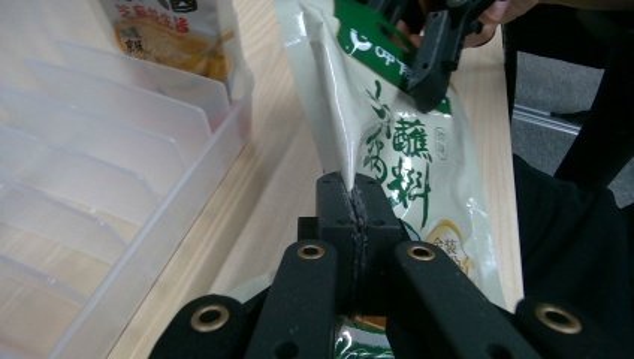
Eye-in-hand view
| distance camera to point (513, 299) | 0.188 m |
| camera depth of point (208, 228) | 0.207 m |
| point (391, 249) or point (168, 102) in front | point (391, 249) |
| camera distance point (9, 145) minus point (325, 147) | 0.073 m |
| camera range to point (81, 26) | 0.229 m |
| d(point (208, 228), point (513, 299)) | 0.189 m |
